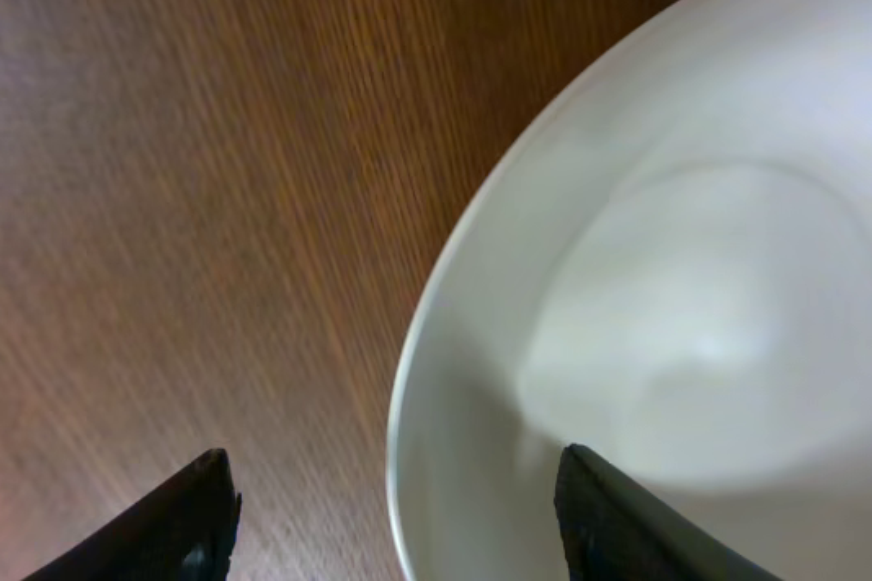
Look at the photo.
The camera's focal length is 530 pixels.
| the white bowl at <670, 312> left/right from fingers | 8 centimetres right. |
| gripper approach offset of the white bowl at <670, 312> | 7 centimetres. |
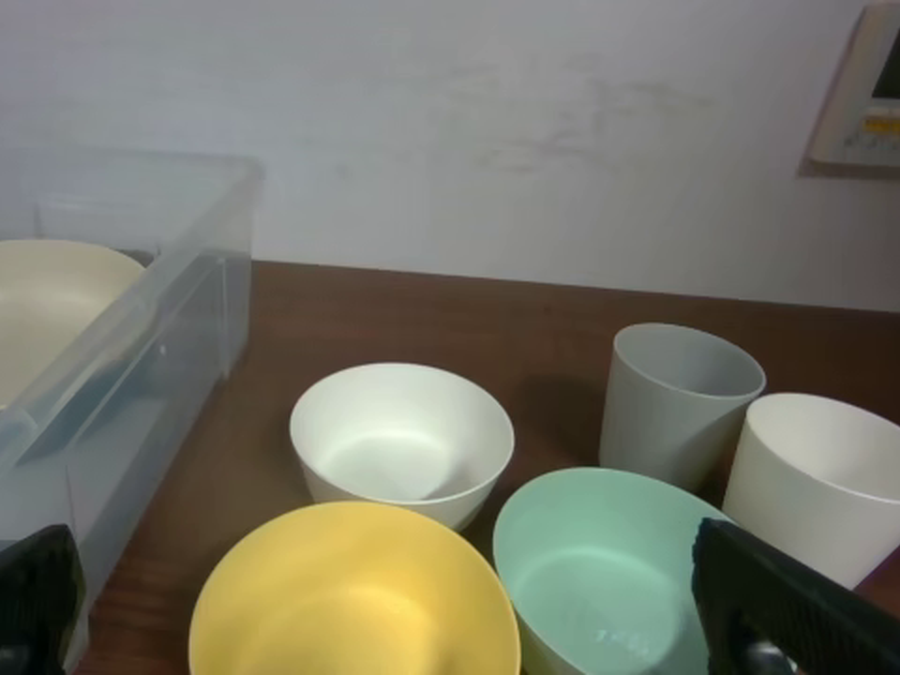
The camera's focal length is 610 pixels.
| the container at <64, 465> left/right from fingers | 11 centimetres left. |
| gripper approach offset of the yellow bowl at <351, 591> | 13 centimetres. |
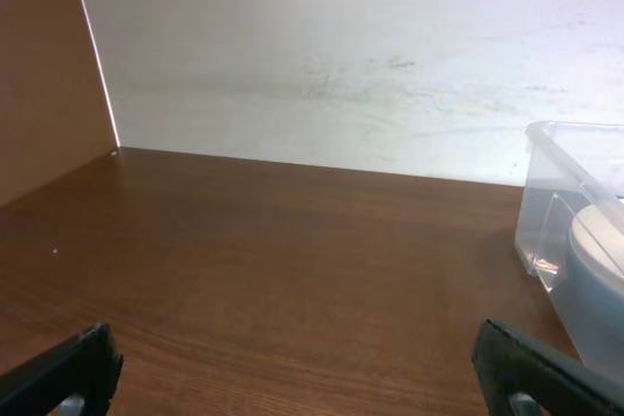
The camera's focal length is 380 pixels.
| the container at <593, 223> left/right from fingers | 21 centimetres right. |
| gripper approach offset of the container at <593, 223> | 17 centimetres. |
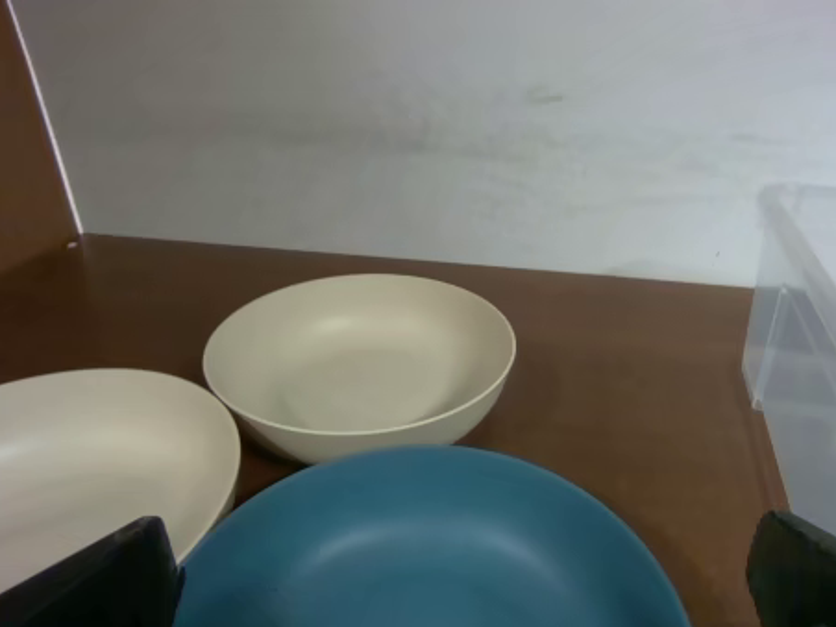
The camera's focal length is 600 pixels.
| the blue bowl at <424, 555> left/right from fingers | 2 centimetres left. |
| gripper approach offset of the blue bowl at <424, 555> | 14 centimetres. |
